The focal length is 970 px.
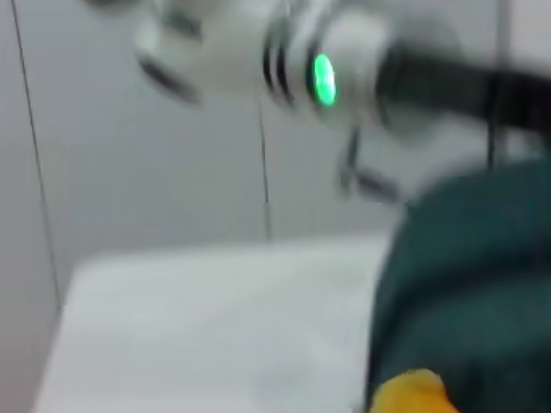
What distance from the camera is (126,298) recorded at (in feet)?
2.29

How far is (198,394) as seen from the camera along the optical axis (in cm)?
58.0

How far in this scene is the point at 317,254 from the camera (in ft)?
2.47

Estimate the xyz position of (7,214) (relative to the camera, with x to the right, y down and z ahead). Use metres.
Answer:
(-0.460, 0.014, 1.656)

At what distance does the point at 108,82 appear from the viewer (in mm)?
1529

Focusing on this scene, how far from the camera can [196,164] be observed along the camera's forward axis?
1.57 meters

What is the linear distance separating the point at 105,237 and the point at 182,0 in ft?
3.79

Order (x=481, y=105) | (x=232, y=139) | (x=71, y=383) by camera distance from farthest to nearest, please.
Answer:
(x=232, y=139), (x=71, y=383), (x=481, y=105)

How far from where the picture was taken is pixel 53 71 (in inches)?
60.26

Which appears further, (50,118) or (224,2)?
(50,118)

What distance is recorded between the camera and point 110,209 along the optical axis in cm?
161.8

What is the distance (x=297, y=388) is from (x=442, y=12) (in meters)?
0.94

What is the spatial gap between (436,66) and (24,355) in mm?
1467

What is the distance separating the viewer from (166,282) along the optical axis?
0.72 metres

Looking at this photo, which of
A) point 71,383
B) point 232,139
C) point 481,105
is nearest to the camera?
point 481,105

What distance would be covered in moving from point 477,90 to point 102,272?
0.39 metres

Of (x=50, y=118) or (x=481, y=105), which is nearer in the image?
(x=481, y=105)

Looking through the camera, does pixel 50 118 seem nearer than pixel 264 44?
No

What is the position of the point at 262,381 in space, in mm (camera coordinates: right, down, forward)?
(-8, 106, 591)

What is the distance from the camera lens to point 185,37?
53.1 centimetres

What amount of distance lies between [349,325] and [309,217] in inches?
37.08

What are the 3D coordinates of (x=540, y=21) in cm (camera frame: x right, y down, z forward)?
(34.7, -24.3, 129.2)

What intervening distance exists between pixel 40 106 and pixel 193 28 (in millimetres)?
1087
